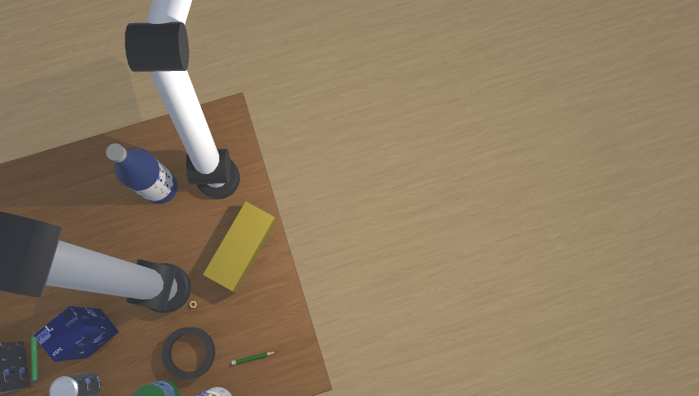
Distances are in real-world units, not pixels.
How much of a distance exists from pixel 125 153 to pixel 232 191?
30.5 cm

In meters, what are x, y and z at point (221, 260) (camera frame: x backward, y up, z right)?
(-1.425, -0.125, -0.258)

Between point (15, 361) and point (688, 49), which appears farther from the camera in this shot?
point (688, 49)

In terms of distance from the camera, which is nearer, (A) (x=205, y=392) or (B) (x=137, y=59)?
(B) (x=137, y=59)

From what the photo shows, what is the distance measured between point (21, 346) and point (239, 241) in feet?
1.600

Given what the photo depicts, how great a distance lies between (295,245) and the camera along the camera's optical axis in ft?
7.103

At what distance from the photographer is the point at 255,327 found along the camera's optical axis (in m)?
1.454

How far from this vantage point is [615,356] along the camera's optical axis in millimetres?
2113

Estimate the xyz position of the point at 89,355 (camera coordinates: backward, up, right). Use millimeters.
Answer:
(-1428, -317, -525)

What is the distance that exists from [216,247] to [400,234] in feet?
2.678

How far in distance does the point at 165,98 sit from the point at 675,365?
68.36 inches

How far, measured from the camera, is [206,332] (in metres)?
1.447

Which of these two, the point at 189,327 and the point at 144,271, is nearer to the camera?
the point at 144,271

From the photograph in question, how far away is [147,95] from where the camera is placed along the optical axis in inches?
88.50

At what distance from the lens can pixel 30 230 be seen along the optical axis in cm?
77.9

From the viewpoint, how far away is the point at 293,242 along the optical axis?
2166 mm

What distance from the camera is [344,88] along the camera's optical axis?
225.7 cm
